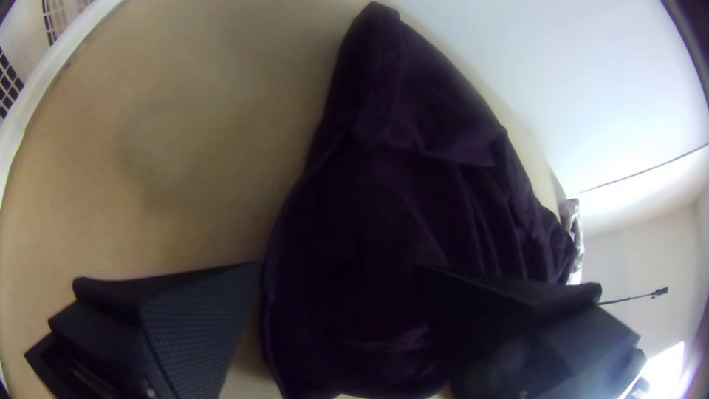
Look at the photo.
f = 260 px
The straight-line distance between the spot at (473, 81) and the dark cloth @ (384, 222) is 0.369 meters.
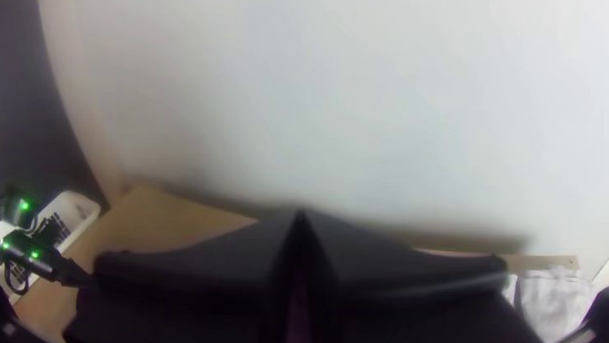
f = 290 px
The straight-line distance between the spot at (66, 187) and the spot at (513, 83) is 2.034 meters.
